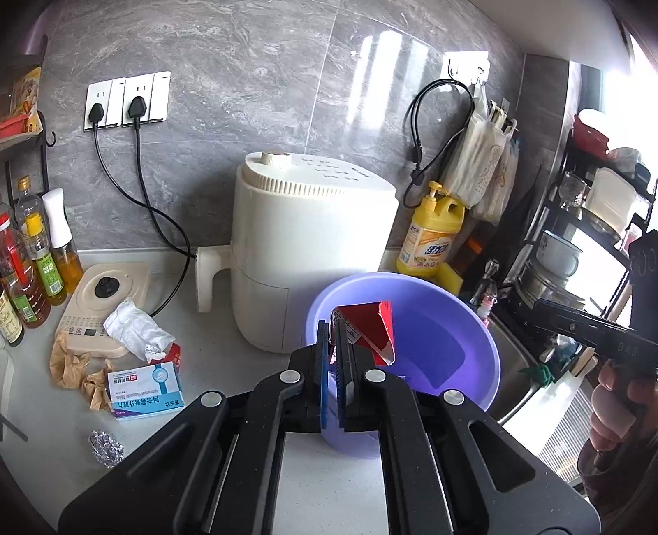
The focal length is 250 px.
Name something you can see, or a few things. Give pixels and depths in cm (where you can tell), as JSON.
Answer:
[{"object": "white air fryer", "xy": [304, 255], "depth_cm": 27.2}, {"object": "purple bucket", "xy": [473, 358], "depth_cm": 23.0}, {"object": "foil ball", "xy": [106, 447]}, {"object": "white plastic wrap", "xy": [136, 329], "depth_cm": 28.6}]

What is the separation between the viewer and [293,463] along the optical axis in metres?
0.226

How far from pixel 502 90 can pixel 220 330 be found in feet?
2.913

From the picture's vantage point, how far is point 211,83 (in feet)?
1.001

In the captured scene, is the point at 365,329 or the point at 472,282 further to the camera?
the point at 472,282

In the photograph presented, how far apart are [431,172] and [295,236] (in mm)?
440

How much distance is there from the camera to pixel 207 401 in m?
0.063

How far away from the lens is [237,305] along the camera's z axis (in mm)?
345

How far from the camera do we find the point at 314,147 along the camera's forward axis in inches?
17.19

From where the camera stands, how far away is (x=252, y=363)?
33.7cm

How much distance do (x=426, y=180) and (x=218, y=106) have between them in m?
0.465

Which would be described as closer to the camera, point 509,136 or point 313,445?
point 313,445

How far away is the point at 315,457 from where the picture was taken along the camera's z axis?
23.8 cm

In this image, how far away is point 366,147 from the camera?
465 millimetres

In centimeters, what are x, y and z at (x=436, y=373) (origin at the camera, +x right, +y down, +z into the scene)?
(13.8, 14.1, 28.3)

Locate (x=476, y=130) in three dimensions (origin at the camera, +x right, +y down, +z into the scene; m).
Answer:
(0.336, -0.302, 0.445)

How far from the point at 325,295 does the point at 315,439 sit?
18.7 centimetres
